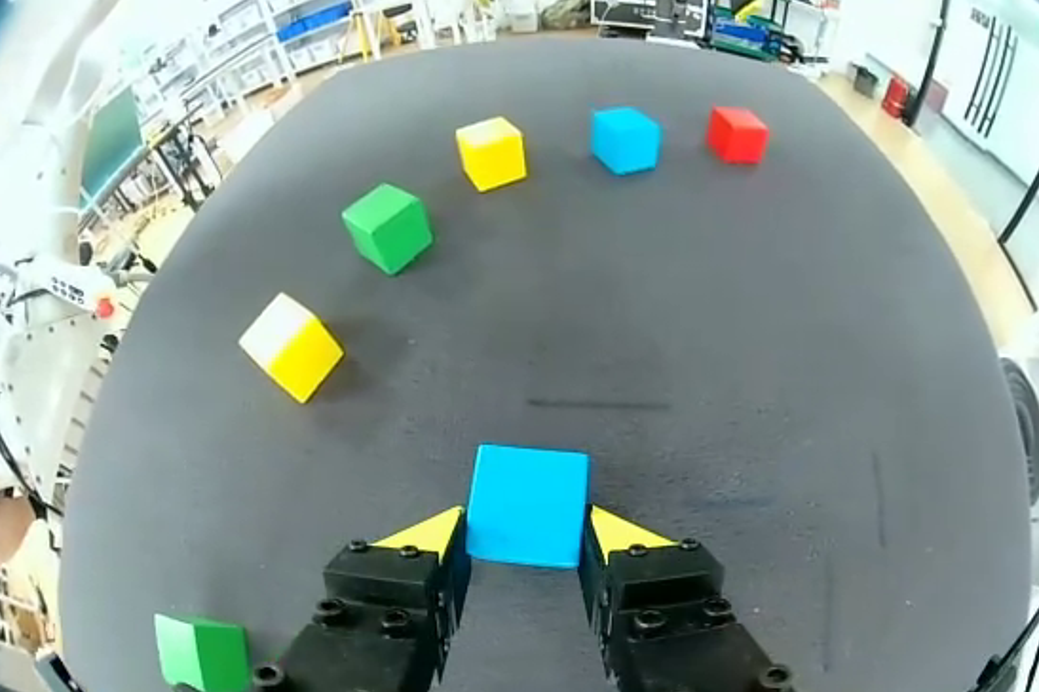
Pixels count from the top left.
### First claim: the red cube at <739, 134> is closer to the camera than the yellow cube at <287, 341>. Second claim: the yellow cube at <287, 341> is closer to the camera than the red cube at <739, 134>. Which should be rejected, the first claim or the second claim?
the first claim

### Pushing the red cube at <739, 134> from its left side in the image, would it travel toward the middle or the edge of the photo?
the edge

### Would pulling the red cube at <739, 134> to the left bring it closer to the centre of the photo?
yes

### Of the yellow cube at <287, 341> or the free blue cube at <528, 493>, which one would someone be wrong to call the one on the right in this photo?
the yellow cube

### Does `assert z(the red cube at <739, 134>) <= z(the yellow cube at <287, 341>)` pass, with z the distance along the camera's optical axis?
no

